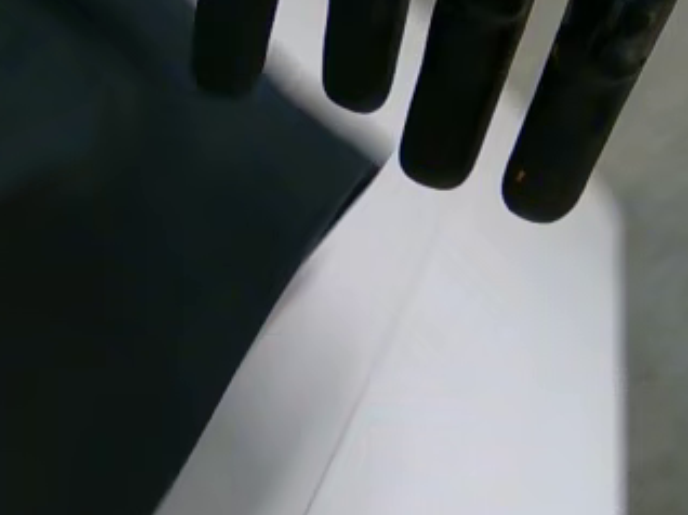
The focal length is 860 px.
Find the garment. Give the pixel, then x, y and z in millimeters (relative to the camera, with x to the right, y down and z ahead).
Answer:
(37, 358), at (-75, 25, 201)

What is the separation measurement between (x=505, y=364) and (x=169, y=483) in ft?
0.678

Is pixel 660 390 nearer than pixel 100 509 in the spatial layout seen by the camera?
No

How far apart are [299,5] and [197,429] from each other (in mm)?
344

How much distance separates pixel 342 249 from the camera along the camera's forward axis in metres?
0.349

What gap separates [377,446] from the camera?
11.09 inches

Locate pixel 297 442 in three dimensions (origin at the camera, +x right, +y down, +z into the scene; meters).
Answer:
(-0.014, 0.056, 0.256)

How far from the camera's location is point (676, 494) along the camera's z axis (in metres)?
0.803

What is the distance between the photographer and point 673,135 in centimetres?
68.2

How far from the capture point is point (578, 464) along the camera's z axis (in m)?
0.372

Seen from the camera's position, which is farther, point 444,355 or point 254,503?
point 444,355

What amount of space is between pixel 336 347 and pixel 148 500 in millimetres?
113

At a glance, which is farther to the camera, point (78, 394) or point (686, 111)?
point (686, 111)

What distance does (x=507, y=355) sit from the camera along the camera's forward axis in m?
0.390

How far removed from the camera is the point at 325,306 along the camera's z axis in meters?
0.313

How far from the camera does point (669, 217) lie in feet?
2.318

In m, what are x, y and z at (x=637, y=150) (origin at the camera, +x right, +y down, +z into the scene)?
(0.220, -0.080, 0.692)

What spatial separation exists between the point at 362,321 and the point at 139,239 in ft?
0.346
